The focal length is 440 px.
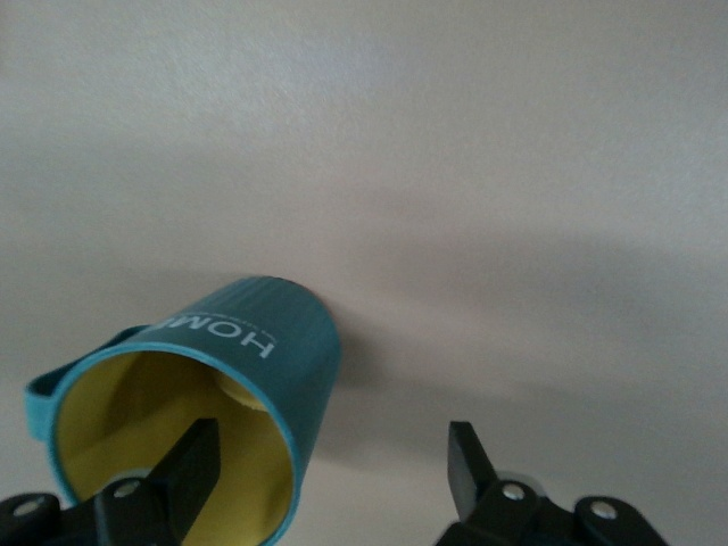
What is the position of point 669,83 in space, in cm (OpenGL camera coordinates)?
(12.5, 7.9, -18.1)

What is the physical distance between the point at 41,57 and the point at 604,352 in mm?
301

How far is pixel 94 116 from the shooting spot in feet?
0.686

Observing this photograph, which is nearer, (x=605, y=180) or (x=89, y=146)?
(x=605, y=180)

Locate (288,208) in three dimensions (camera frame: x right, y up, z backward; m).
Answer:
(-0.037, 0.031, -0.210)

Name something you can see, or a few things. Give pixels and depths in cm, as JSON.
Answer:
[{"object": "cup", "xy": [257, 340], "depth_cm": 14.8}]

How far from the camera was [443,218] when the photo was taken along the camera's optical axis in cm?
20.3

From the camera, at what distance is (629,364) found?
0.210 m

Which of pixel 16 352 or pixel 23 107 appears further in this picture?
pixel 16 352

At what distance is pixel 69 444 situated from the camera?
0.145 metres

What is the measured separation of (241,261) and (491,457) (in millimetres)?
164

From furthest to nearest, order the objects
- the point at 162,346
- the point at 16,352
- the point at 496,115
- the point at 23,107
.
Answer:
the point at 16,352
the point at 23,107
the point at 496,115
the point at 162,346

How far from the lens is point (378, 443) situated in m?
0.234

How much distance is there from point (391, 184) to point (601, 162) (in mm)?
92

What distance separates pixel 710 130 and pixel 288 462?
0.737 feet

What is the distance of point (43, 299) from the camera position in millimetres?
235

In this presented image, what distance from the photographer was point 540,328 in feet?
0.690

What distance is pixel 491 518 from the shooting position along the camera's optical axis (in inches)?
3.84
